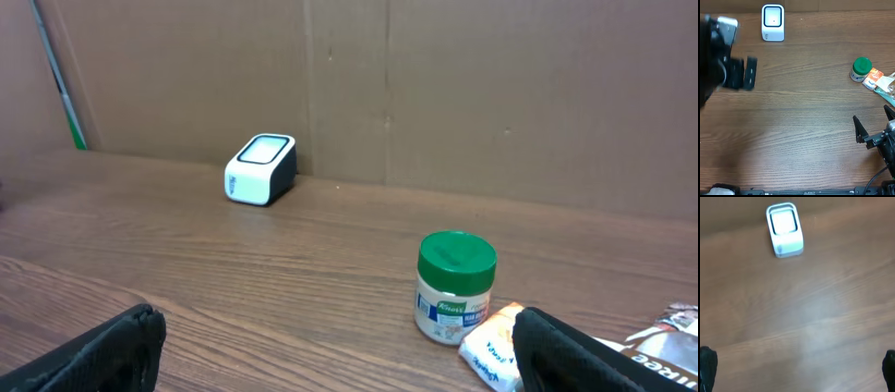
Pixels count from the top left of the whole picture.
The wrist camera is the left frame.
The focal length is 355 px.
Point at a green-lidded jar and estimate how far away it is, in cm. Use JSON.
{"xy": [455, 286], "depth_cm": 28.8}
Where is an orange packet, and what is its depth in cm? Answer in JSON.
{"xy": [496, 347], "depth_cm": 28.1}
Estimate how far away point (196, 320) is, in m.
0.352
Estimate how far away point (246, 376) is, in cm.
29.4
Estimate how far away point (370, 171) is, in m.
0.658
